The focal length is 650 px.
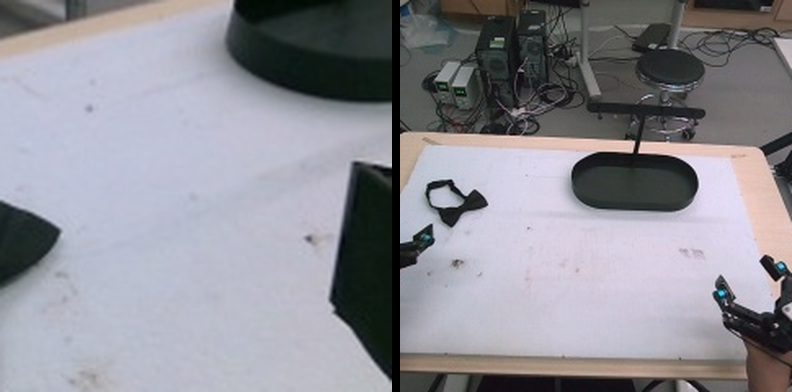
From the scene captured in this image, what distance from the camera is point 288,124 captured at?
0.400 m

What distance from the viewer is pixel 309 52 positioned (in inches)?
16.22

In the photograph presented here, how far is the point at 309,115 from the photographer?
410 millimetres

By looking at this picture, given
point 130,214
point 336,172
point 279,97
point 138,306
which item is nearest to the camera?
point 138,306

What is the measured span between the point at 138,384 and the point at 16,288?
0.225 ft

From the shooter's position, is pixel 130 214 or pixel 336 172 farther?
pixel 336 172

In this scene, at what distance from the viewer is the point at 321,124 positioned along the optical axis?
0.403 metres

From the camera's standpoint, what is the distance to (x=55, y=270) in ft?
0.937

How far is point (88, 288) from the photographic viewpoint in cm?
27.9

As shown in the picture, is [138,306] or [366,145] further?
[366,145]

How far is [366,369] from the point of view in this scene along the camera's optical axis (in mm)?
266

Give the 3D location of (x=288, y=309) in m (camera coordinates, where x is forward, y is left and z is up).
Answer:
(0.285, -0.035, -0.046)

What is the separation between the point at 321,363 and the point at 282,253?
60 mm

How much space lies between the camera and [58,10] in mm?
1991

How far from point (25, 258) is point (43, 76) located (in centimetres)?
18.3

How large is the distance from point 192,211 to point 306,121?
112 millimetres

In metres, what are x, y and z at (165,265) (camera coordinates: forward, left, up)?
(0.298, 0.014, -0.030)

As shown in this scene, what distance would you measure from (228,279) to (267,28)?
265mm

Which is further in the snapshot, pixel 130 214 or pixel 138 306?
pixel 130 214

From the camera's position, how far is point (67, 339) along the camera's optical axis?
0.257 meters

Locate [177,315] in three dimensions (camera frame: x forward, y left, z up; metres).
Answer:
(0.274, 0.009, -0.049)

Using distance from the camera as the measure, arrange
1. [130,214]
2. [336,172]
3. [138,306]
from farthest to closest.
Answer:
[336,172], [130,214], [138,306]

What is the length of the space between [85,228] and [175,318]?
6.6 cm
